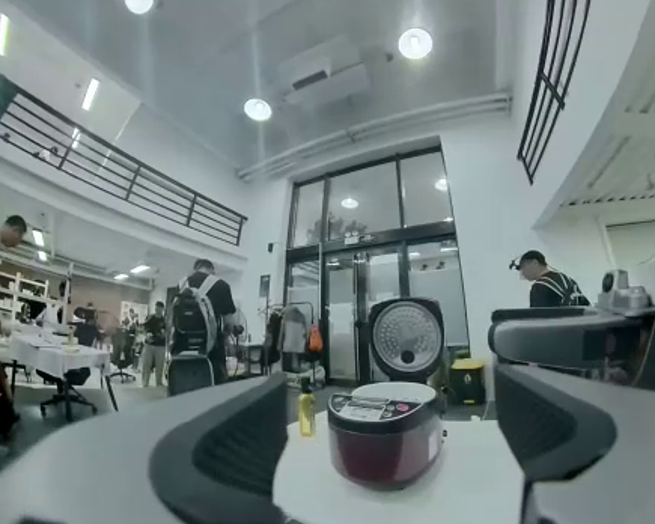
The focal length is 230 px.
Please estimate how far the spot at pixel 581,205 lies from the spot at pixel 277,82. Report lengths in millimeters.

5677 mm

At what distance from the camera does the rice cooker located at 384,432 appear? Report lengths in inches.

14.2 in

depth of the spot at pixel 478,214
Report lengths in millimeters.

2905 mm

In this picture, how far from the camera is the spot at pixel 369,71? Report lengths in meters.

3.261 m

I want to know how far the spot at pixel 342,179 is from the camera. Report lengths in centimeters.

490.2 cm

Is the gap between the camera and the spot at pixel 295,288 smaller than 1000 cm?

yes

